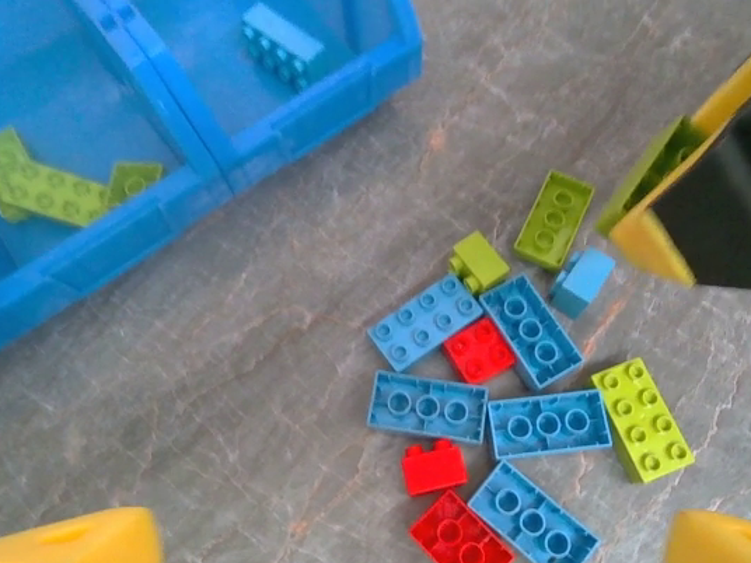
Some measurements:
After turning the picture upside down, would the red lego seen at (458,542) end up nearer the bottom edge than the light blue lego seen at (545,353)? no
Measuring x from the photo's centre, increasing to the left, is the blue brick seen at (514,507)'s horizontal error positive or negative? negative
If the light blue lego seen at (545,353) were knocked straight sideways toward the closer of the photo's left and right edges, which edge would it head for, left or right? right
